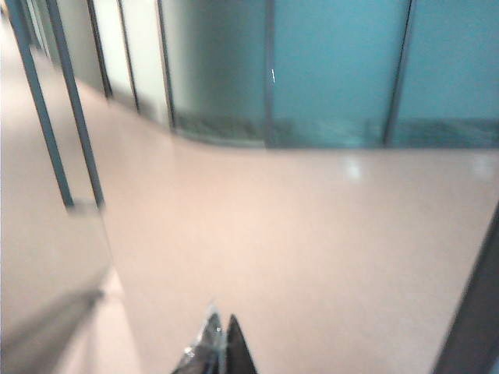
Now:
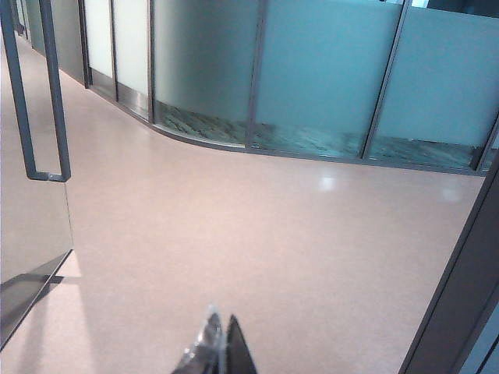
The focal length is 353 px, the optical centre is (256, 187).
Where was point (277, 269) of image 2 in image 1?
[305, 269]
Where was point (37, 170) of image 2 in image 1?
[72, 197]
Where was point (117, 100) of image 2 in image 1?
[137, 109]
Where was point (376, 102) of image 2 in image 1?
[395, 84]
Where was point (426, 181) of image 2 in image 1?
[454, 160]
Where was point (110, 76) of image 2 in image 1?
[128, 86]
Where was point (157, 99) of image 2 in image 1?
[175, 104]
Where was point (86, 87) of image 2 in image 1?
[106, 98]
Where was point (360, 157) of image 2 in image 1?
[383, 143]
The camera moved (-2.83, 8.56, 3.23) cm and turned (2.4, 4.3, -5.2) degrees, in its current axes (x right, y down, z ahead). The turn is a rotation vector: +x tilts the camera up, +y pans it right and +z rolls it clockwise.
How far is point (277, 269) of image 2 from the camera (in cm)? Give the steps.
Match in image 1: (305, 269)
Lens distortion: small
With the camera's turn undone = (305, 269) rotated by (-2.4, -4.3, 5.2) degrees = (270, 287)
Disparity in y = 287 - 269 = 18 px
Pixels from centre = 287 - 187 = 100 px
Depth = (focal length * move down - pixels from centre * move ahead) / disparity = (353 * 8.56 - 100 * 3.23) / 18 = (3021.68 - 323) / 18 = 2698.68 / 18 = 149.9 cm
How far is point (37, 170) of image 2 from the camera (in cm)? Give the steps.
Match in image 1: (72, 197)
Lens distortion: small
With the camera's turn undone = (72, 197) rotated by (-2.4, -4.3, 5.2) degrees = (36, 194)
Disparity in y = 194 - 170 = 24 px
Pixels from centre = 194 - 187 = 7 px
Depth = (focal length * move down - pixels from centre * move ahead) / disparity = (353 * 8.56 - 7 * 3.23) / 24 = (3021.68 - 22.61) / 24 = 2999.07 / 24 = 125.0 cm
